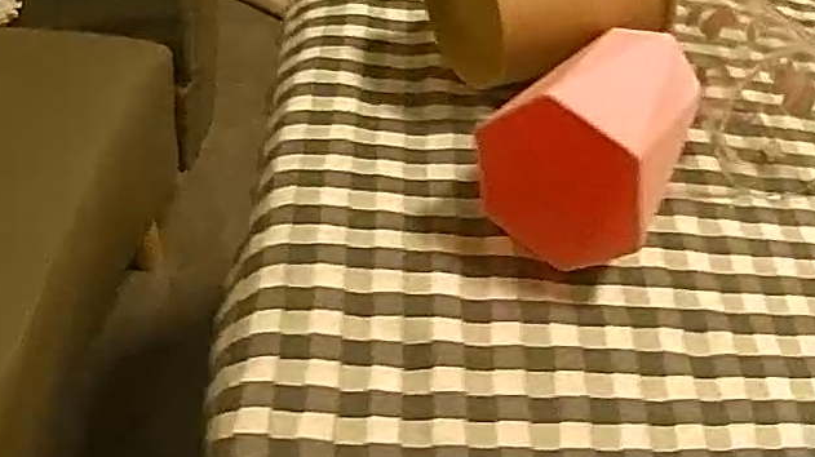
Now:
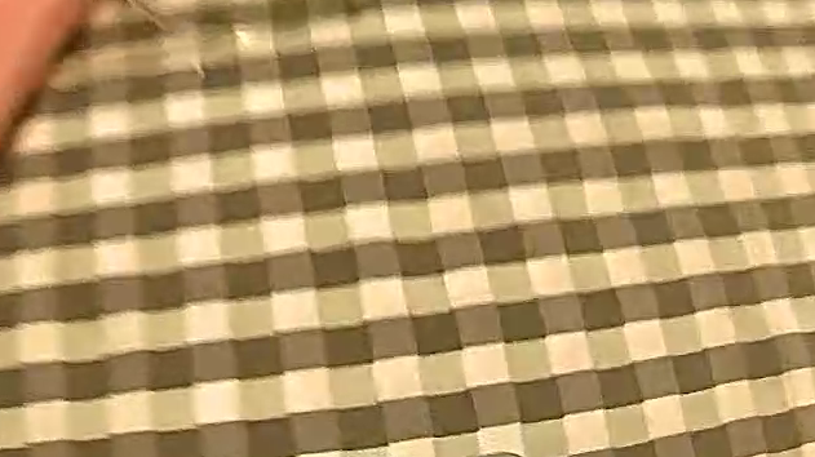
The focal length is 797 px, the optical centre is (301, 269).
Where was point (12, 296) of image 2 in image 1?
[649, 310]
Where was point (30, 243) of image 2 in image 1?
[652, 282]
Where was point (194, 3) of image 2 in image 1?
[718, 168]
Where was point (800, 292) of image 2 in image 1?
out of view
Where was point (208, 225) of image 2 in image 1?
[757, 292]
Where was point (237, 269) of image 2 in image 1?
[778, 319]
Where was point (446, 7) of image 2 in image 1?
out of view
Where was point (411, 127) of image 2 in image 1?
out of view
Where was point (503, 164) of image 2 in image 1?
out of view
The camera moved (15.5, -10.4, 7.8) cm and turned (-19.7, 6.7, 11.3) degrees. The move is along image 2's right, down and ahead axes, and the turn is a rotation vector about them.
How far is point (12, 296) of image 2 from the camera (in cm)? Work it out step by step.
In image 1: (649, 310)
Lens distortion: too large to triangulate
Estimated depth ≈ 18.5 cm
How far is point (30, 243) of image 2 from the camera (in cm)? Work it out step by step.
In image 1: (652, 282)
Lens distortion: too large to triangulate
Estimated depth ≈ 18.9 cm
